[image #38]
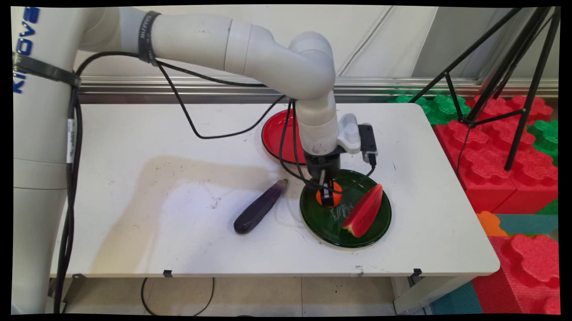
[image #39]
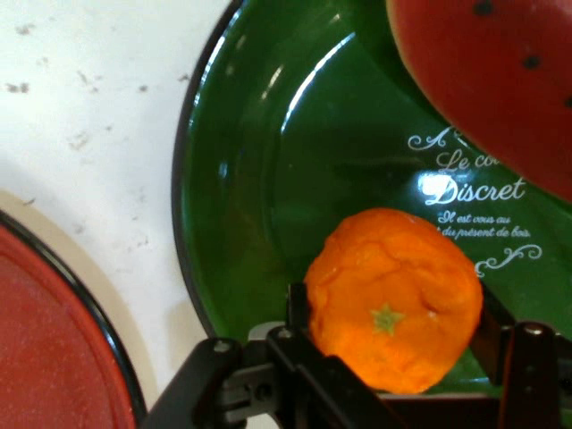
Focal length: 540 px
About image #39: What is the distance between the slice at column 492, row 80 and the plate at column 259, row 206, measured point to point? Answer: The distance from the slice at column 492, row 80 to the plate at column 259, row 206 is 9.8 centimeters.
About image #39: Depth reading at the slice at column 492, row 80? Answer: Looking through the camera, the slice at column 492, row 80 is about 17.4 centimeters away.
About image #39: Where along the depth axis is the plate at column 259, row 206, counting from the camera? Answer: From the lens, the plate at column 259, row 206 is about 22.1 centimeters away.
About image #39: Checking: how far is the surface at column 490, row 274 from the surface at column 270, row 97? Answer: The surface at column 490, row 274 and the surface at column 270, row 97 sit about 11.4 centimeters from each other.
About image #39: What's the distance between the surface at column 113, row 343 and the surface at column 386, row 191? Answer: The vector from the surface at column 113, row 343 to the surface at column 386, row 191 has a length of 12.1 centimeters.
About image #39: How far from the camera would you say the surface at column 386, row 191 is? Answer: As far as I can tell, the surface at column 386, row 191 is 22.0 centimeters from the camera.
